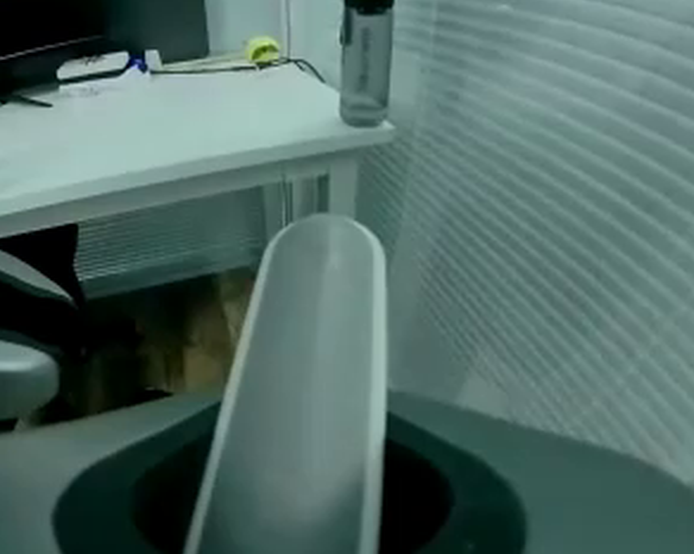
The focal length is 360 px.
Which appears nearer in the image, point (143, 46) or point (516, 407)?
point (516, 407)

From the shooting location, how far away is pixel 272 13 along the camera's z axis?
0.806 meters

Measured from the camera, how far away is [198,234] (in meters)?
1.215

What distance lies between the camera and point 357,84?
45.5cm

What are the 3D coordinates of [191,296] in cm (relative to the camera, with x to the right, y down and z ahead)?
(-56.1, 8.5, 125.2)

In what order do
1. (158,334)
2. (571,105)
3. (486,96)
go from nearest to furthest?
1. (571,105)
2. (486,96)
3. (158,334)

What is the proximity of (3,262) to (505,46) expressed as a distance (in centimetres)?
47.5

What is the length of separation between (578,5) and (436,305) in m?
0.491

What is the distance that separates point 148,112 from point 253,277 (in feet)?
2.873

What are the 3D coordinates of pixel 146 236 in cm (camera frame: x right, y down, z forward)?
(-69.2, -11.9, 112.7)

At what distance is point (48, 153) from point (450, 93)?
0.595m

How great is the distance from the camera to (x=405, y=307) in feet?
2.444

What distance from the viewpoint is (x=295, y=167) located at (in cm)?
50.6

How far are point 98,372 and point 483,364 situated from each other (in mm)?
1078

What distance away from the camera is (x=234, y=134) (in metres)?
0.467

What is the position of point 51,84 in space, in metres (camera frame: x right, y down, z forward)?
(-0.720, -0.439, 0.613)

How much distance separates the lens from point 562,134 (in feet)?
1.078

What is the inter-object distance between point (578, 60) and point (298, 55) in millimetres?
807

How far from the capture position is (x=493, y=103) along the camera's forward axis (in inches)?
15.42

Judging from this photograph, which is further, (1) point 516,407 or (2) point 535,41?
(1) point 516,407

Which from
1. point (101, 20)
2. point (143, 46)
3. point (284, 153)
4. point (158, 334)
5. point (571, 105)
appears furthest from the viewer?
point (158, 334)

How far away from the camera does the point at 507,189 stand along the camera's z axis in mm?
421

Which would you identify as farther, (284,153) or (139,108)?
(139,108)
